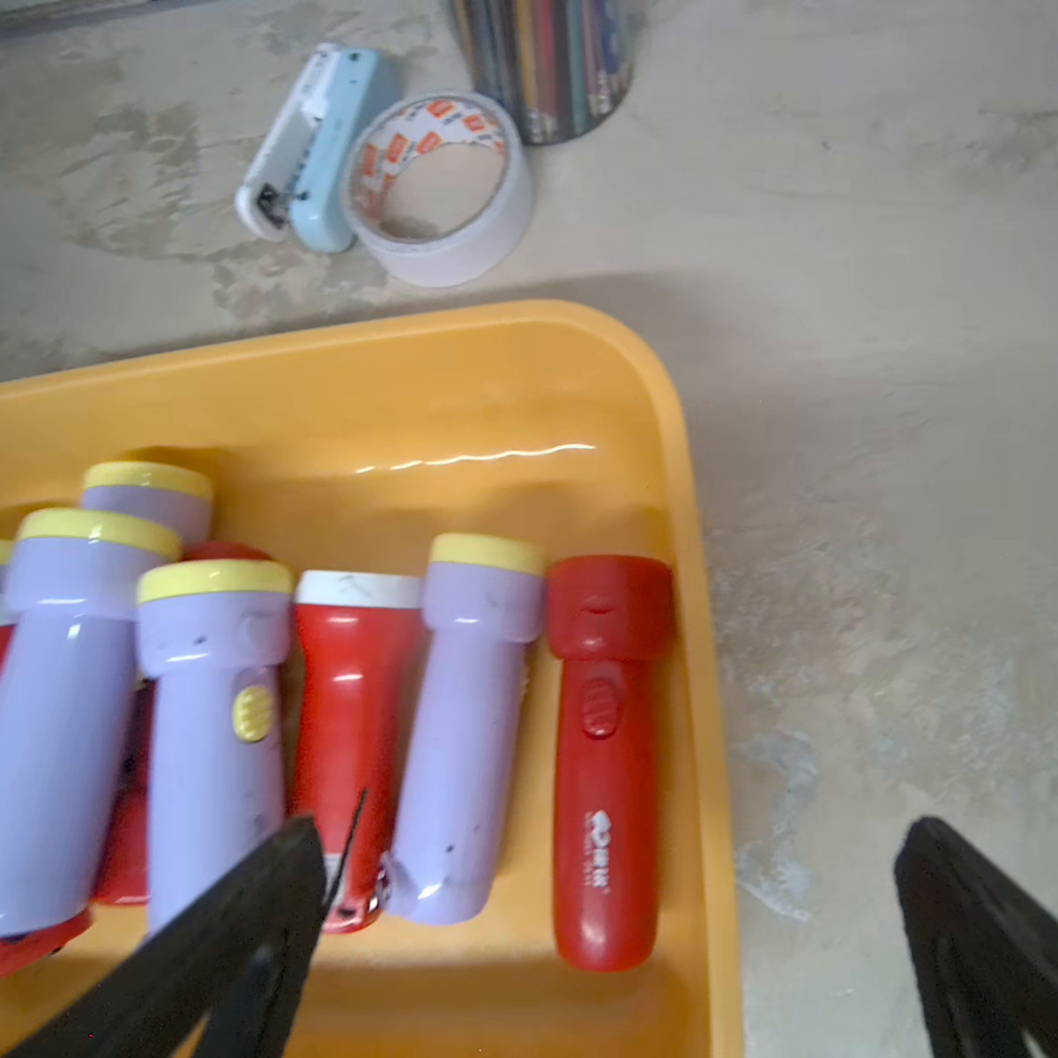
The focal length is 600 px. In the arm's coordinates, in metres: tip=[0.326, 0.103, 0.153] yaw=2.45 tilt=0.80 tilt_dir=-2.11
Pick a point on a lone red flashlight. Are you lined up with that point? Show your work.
Lone red flashlight: at (607, 759)
Going straight down, the gripper lands at: (670, 796)
Error right in the image ≈ -0.019 m
Error up in the image ≈ 0.012 m
Image right, in the arm's axes = (cos(yaw), sin(yaw)) = (cos(2.45), sin(2.45)) = (-0.770, 0.638)
Image up, in the arm's axes = (-sin(yaw), cos(yaw)) = (-0.638, -0.770)
Move = error right × image right + error up × image up = -0.019 × (-0.770, 0.638) + 0.012 × (-0.638, -0.770) = (0.007, -0.021) m
New position = tip + move = (0.326, 0.103) + (0.007, -0.021) = (0.333, 0.082) m
Length of the move = √(0.007² + (-0.021)²) = 0.022 m
Lined up (within 0.02 m)? 0.022 ≥ 0.02, so no
